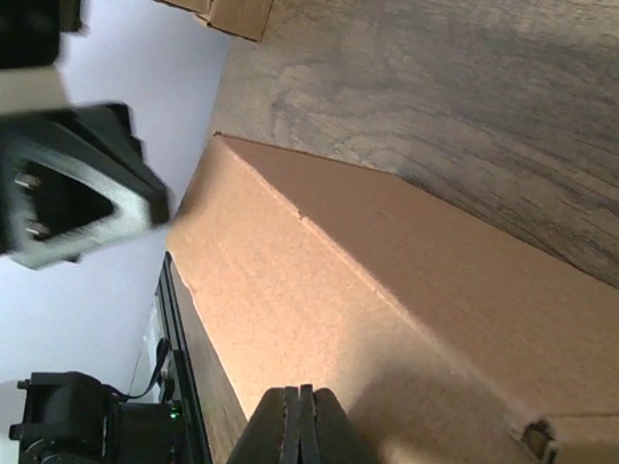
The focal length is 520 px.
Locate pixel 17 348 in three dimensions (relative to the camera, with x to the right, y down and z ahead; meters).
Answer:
(-0.439, 0.177, 0.762)

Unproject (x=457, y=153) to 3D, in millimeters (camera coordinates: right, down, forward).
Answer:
(62, -33, 220)

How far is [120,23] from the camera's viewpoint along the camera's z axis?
616mm

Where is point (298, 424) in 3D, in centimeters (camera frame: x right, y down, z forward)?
(-0.2, 2.9, 7.9)

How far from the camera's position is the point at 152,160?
0.703m

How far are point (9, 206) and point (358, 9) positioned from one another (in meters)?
0.229

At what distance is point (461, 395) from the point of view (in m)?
0.076

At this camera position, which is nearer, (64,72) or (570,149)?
(570,149)

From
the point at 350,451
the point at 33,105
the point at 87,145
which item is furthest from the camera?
the point at 33,105

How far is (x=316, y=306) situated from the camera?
113mm

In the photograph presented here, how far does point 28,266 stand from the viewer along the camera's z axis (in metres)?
0.225

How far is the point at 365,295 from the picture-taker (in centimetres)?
10.0

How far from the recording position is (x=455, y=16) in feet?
0.773

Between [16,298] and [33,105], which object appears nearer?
[33,105]

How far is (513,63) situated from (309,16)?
0.755 feet

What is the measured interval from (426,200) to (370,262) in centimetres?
11.2

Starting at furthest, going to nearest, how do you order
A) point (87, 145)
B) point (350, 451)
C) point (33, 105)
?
point (33, 105) → point (87, 145) → point (350, 451)

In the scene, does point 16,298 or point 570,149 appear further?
point 16,298

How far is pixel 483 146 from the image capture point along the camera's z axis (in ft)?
0.680

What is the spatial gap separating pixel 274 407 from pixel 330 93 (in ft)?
0.927

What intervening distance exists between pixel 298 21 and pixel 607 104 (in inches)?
11.72

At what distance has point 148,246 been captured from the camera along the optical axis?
29.88 inches
